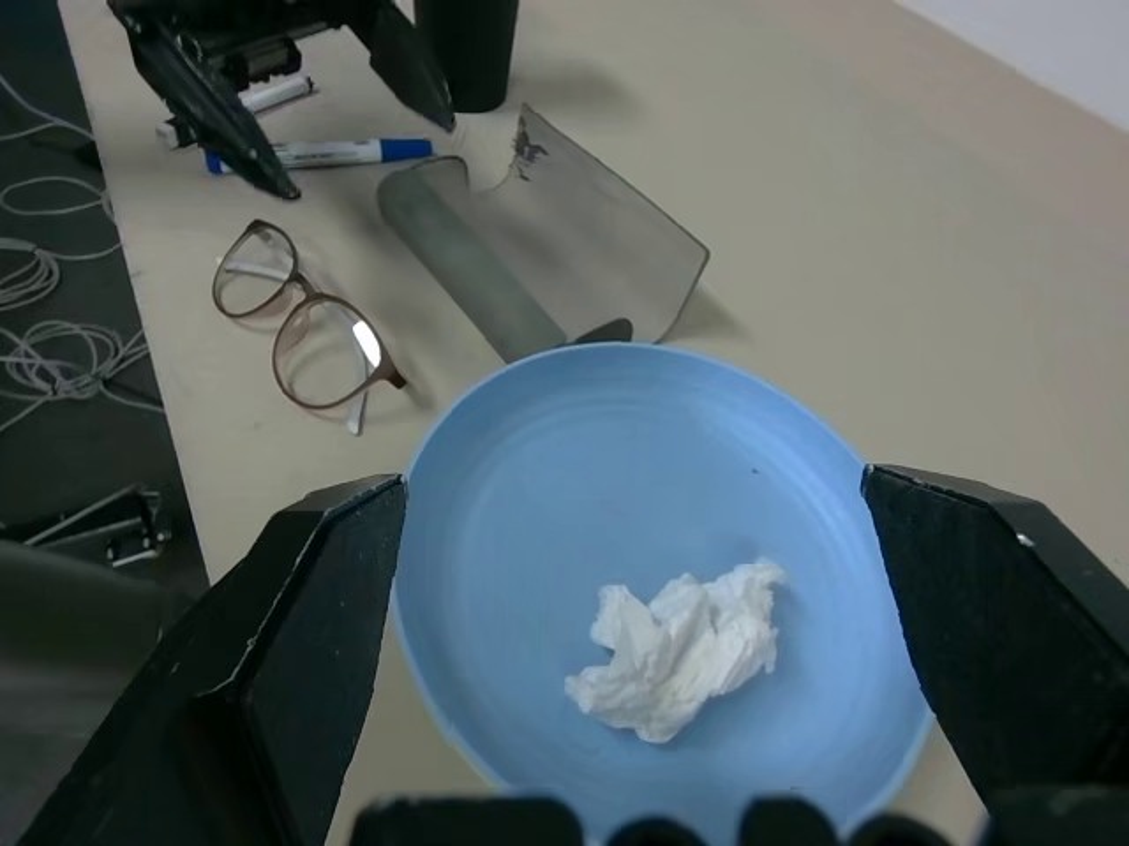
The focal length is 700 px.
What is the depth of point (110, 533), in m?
0.999
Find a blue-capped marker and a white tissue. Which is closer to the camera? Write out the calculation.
Blue-capped marker: pixel (300, 154), depth ≈ 40.3 cm
White tissue: pixel (688, 647), depth ≈ 21.5 cm
Compare the depths: 21.5 < 40.3
Answer: white tissue
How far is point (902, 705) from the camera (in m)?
0.220
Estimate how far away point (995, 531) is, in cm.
7.3
